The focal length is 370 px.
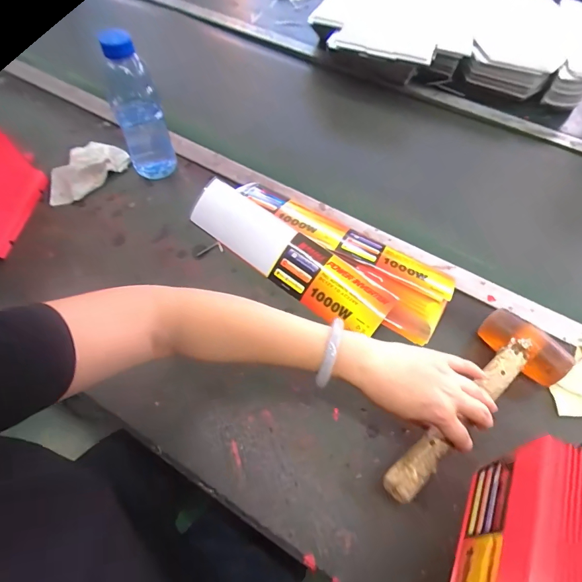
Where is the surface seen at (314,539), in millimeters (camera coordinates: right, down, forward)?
(24, 257, 381)

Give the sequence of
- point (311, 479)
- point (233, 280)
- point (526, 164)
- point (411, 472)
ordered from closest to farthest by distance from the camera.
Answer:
point (411, 472) < point (311, 479) < point (233, 280) < point (526, 164)

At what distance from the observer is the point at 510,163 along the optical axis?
783 mm

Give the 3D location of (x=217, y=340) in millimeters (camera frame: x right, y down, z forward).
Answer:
(-72, 49, 363)

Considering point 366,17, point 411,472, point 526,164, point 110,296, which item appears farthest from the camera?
point 366,17

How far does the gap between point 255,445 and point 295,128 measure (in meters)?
1.084

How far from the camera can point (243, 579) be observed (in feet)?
1.543

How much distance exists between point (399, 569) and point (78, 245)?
585 millimetres

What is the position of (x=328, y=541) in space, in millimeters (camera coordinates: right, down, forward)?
(39, 260, 382)

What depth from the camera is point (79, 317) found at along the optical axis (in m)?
0.313

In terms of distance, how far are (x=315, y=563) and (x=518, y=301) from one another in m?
0.439

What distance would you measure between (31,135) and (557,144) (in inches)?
38.36

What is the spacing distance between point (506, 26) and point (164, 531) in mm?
1301

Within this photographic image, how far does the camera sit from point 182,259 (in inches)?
21.42

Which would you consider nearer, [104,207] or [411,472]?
[411,472]

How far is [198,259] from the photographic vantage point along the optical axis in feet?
1.789

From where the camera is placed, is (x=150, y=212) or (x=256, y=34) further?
(x=256, y=34)

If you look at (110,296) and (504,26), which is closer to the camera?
(110,296)

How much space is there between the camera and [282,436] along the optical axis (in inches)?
17.14

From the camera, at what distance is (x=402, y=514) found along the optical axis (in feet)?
1.317

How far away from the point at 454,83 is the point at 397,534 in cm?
85.8

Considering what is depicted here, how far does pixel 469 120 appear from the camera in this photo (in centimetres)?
78.2

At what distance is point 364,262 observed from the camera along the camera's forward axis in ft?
1.734
